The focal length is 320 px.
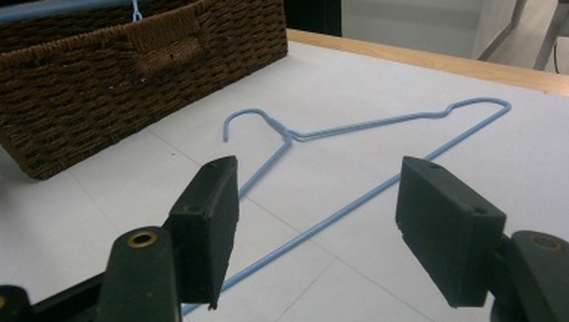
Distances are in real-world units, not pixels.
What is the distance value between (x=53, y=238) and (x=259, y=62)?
13.01 inches

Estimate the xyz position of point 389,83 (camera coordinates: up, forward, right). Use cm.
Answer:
(9.5, 39.3, 12.9)

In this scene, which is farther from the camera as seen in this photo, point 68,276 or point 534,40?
point 534,40

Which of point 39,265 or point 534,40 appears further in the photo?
point 534,40

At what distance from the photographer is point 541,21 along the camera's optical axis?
2.102m

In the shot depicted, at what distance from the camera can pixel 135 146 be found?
0.356m

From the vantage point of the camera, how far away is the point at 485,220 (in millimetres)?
67

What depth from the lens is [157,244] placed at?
6.5 centimetres

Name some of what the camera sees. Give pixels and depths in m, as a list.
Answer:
- brown wicker basket (87, 99): 0.333 m

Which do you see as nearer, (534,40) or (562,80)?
(562,80)

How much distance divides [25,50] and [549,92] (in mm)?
535

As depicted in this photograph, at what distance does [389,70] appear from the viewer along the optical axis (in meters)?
0.421

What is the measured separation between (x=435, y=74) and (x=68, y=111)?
0.413 metres

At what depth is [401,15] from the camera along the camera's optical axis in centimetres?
163.7

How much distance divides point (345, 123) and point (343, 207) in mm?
119

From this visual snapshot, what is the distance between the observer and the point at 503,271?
0.064 m

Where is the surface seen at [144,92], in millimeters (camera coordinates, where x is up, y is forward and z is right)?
(79, 373, -161)

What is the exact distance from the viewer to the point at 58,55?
29.6 cm
